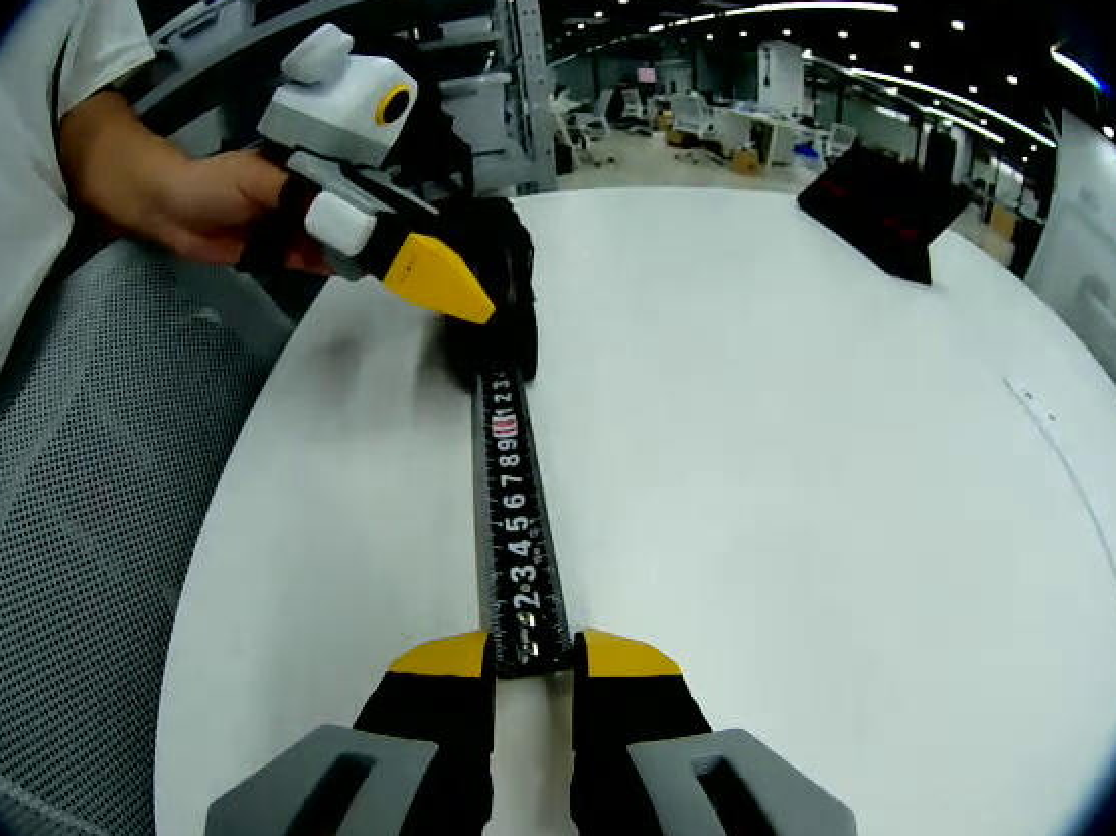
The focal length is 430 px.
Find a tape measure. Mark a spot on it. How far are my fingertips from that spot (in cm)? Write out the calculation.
Where the fingertips would meet: pixel (548, 614), depth ≈ 12.5 cm
Tape measure: pixel (526, 623), depth ≈ 11.2 cm
Forward = object depth - fingertip depth = 11.2 - 12.5 = -1.3 cm
Right of the fingertips ≈ -0.7 cm
Down from the fingertips ≈ -0.3 cm
Straight-line distance = √(forward² + right² + down²) = √((-1.3)² + (-0.7)² + (-0.3)²) = 1.5 cm
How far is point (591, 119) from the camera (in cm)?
355.4
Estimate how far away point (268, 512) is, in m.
0.173
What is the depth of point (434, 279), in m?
0.173
